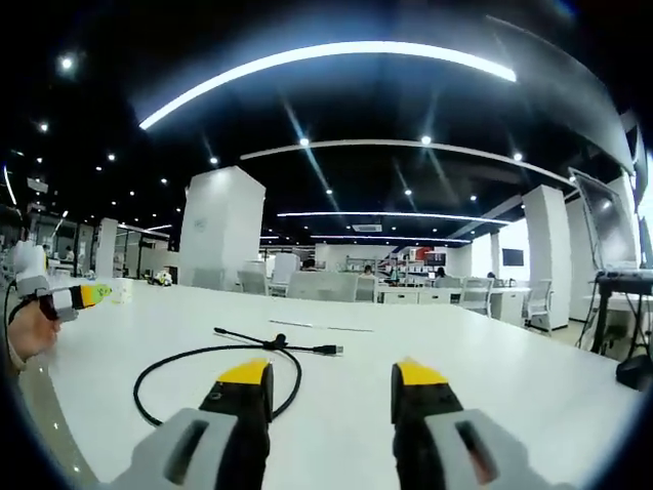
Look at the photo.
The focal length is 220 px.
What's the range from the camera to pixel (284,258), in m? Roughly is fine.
2.68 m.

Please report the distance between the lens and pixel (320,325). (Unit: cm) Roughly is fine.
56 cm.

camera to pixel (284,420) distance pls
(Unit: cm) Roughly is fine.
15 cm.

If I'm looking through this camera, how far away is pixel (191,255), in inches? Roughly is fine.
113 in.

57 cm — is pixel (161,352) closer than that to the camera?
Yes.

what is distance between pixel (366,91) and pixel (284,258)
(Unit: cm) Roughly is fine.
224 cm.

